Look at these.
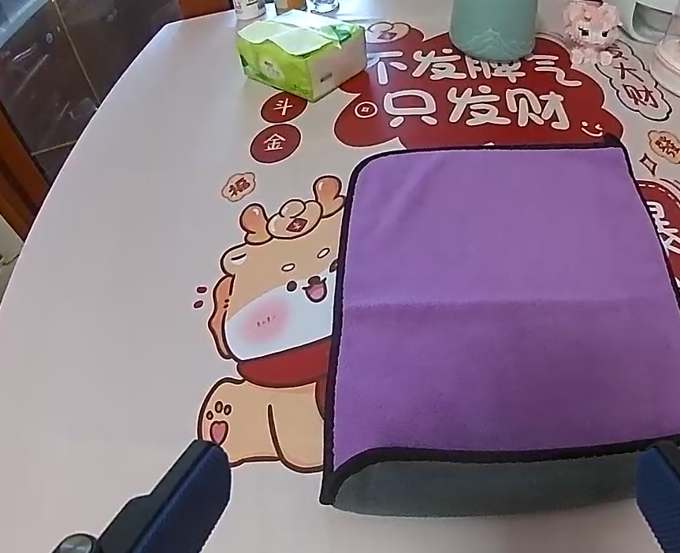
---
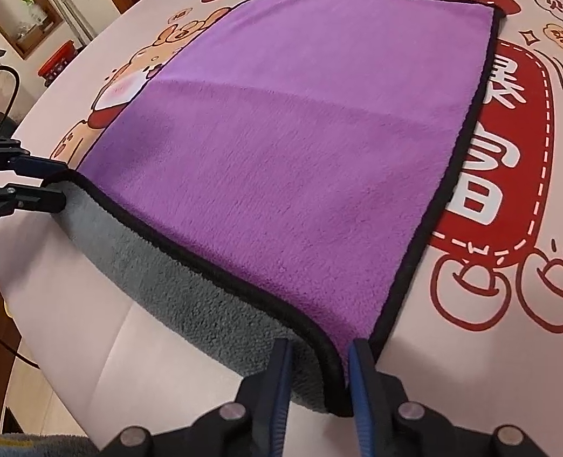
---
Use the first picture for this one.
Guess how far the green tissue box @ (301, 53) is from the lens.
50.4 cm
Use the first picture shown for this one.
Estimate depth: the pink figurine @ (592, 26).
50.8 cm
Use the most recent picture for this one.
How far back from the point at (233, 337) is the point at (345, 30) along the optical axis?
10.5 cm
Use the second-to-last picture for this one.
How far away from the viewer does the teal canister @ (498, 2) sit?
49.1 cm
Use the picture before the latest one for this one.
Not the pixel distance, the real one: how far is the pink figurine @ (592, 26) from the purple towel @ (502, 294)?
41.9 cm
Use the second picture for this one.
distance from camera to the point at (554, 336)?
10.7 cm
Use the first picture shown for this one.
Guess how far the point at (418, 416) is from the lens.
32.3 cm
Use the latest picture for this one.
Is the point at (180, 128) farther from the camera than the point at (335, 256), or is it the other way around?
the point at (180, 128)
